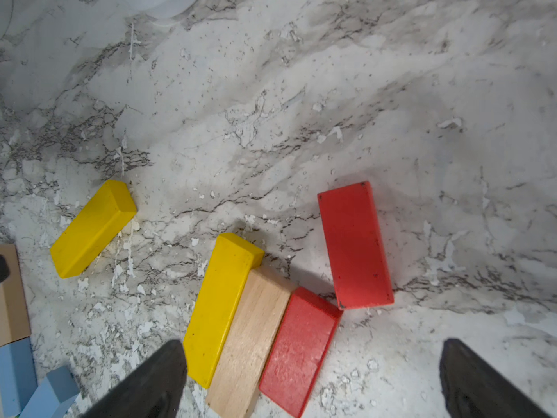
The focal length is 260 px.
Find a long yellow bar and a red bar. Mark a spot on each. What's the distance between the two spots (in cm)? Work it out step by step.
Long yellow bar: pixel (237, 257), depth ~ 16.6 cm
Red bar: pixel (362, 281), depth ~ 13.9 cm
Offset across the image ~ 7.3 cm
Depth offset = 16.6 - 13.9 = 2.7 cm
Total distance = sqrt(offset across the image**2 + depth offset**2) = sqrt(7.3**2 + 2.7**2) = 7.8 cm
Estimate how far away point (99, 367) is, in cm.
22.6
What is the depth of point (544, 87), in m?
0.12
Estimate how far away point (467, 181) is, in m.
0.14
